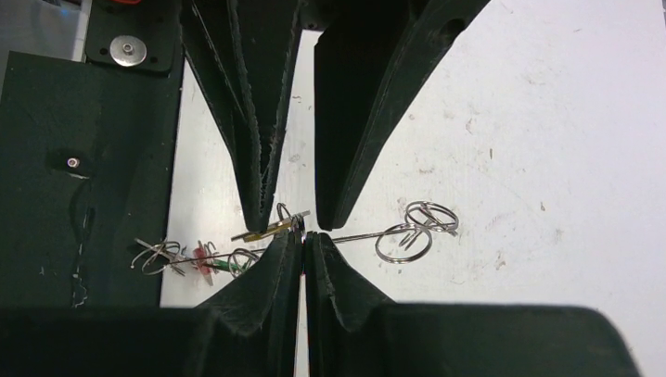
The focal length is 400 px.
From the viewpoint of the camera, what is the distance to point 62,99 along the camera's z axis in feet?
1.031

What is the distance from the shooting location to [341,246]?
38.8cm

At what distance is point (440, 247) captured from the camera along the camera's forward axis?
430 millimetres

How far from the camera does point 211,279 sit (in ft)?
1.110

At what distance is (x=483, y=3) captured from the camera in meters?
0.110

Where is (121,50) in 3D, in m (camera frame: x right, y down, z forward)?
(-0.182, -0.119, 0.336)

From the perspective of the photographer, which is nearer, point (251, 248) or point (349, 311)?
point (349, 311)

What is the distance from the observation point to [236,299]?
0.267 ft

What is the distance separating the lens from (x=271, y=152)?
0.119m

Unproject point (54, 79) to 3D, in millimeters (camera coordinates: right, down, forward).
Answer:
(-228, -90, 314)

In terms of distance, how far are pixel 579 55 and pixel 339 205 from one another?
0.572m

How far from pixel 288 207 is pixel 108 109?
177 millimetres

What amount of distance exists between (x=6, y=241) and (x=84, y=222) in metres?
0.054

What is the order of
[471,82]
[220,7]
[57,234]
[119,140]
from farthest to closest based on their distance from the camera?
[471,82], [119,140], [57,234], [220,7]

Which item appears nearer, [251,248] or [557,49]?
[251,248]

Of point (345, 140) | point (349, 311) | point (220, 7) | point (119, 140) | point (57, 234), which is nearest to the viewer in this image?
point (349, 311)

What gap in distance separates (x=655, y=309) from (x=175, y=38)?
65.3 centimetres

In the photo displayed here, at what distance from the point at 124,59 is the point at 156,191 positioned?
0.117 meters

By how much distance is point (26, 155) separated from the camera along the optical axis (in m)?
0.298

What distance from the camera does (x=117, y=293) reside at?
308mm

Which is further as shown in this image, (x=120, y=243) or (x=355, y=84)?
(x=120, y=243)

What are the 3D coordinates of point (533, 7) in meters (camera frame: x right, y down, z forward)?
(0.269, -0.243, 0.551)

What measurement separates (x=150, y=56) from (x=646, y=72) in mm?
684
